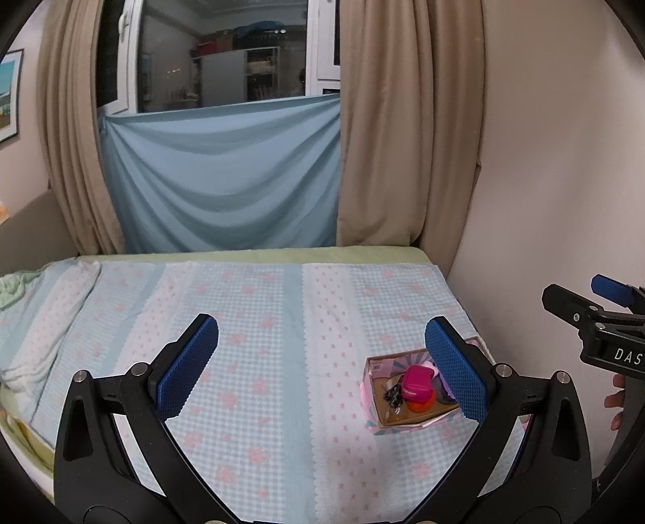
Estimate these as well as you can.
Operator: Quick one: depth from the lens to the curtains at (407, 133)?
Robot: About 29.9 inches.
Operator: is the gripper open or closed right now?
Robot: The gripper is open.
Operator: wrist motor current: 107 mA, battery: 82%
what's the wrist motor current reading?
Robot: 107 mA
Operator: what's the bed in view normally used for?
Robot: sleeping or resting
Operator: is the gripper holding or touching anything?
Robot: no, nothing
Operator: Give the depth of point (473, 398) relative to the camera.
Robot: Point (473, 398) sits about 2.5 inches away.
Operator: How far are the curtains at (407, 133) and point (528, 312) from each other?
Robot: Roughly 29.2 inches in a straight line.
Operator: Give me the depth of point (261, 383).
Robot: Estimated at 22.9 inches.
